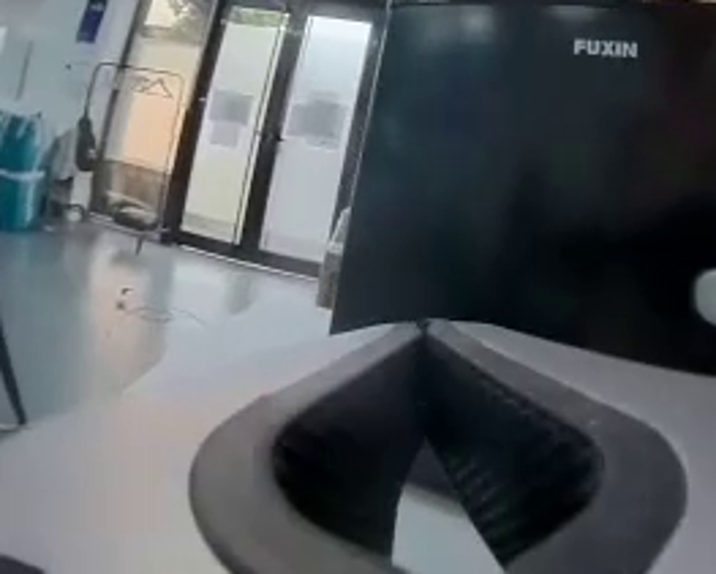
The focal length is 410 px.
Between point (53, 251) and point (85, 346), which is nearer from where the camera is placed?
point (85, 346)

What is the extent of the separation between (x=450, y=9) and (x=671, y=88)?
8.30 inches

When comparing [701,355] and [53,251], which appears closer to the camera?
[701,355]

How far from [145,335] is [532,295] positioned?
231.4cm

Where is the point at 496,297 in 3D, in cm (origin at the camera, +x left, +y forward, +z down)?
(-11.6, 34.8, 1.3)

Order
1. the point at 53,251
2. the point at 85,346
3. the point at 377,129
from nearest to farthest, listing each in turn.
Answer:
the point at 377,129 < the point at 85,346 < the point at 53,251

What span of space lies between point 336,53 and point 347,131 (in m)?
0.758

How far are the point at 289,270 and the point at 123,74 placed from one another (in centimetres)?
260.2

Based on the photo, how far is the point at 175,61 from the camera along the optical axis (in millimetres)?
3517

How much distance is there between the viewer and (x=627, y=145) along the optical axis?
27.3 centimetres

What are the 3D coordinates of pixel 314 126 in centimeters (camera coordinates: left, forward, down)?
(42.3, 350.9, -140.5)

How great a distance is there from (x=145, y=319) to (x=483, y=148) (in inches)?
98.81

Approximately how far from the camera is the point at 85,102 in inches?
136.55

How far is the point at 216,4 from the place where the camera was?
3272 mm

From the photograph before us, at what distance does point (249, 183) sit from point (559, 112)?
375.2 cm

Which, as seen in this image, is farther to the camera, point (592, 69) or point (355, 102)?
point (355, 102)

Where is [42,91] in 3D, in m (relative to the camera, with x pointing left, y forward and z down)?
(3.363, 3.484, -1.689)

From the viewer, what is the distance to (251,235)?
391.0cm

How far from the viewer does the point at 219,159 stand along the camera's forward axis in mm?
3732

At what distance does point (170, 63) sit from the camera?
11.582 ft

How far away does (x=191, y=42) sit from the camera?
344.9 cm

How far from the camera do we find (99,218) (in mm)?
4055

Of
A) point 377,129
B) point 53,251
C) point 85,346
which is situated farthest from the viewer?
point 53,251
